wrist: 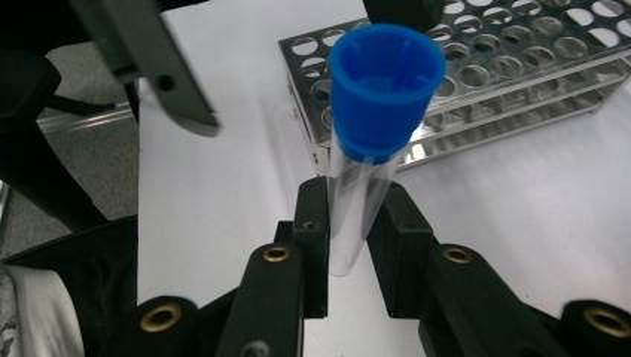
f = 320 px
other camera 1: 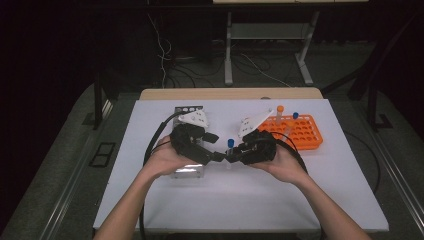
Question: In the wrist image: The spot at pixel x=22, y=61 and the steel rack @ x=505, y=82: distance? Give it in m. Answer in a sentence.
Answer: Between the spot at pixel x=22, y=61 and the steel rack @ x=505, y=82, the distance is 0.412 metres.

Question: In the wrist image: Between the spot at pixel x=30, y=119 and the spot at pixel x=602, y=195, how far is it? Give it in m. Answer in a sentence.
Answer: Between the spot at pixel x=602, y=195 and the spot at pixel x=30, y=119, the distance is 0.477 metres.

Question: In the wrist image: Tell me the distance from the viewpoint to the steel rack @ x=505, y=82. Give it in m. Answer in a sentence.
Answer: From the look of it, the steel rack @ x=505, y=82 is 0.204 metres from the camera.

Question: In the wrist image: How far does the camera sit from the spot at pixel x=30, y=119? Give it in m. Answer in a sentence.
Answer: From where the picture was taken, the spot at pixel x=30, y=119 is about 0.291 metres away.

